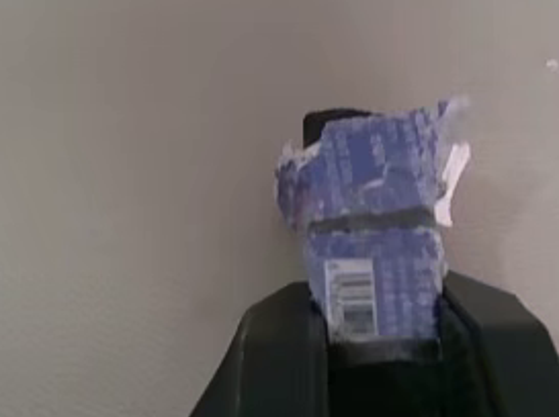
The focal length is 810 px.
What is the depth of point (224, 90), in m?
0.120
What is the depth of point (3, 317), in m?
0.106
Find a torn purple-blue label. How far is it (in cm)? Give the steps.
Position in the image: (367, 195)
Endpoints: (287, 220), (449, 220)
Apparent size = 449 - 287 = 162 px
Real size ≈ 1.9 cm
Distance from the camera = focal length × real size / apparent size = 810 × 1.9 / 162 = 9.5 cm
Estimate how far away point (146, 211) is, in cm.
11.2
